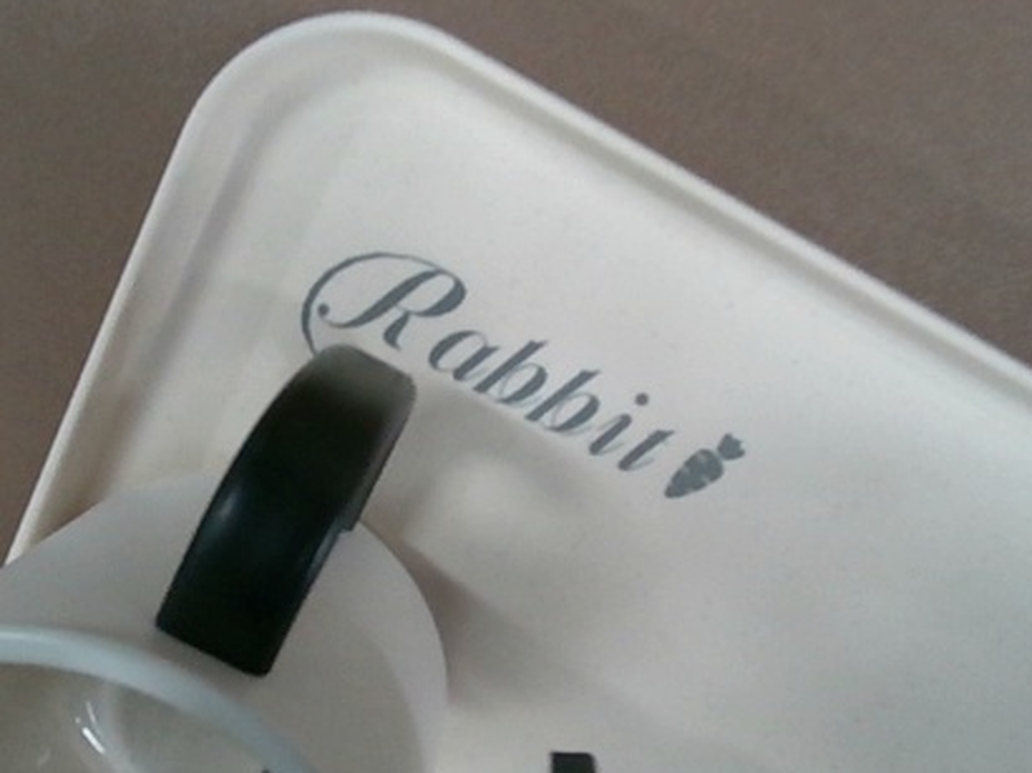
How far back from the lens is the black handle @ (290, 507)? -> 11.9 cm
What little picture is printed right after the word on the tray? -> A small carrot
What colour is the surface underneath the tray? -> The surface underneath the tray is brown.
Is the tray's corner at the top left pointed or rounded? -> Rounded
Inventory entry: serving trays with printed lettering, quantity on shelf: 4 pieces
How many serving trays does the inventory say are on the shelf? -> 4 pieces
